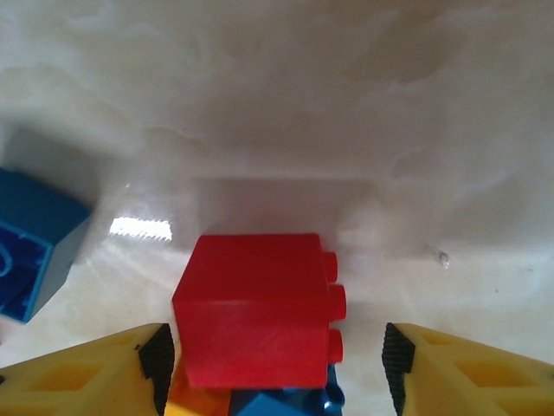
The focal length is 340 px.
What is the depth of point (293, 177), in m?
0.10
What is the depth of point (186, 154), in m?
0.10
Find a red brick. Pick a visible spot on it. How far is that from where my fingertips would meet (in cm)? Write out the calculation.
Where the fingertips would meet: at (279, 340), depth ≈ 9.3 cm
Red brick: at (251, 303), depth ≈ 8.2 cm
Ahead = object depth - fingertip depth = 8.2 - 9.3 = -1.1 cm
Right of the fingertips ≈ -0.7 cm
Down from the fingertips ≈ -1.3 cm
Distance = √(ahead² + right² + down²) = √((-1.1)² + (-0.7)² + (-1.3)²) = 1.8 cm
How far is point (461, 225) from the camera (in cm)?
10.6
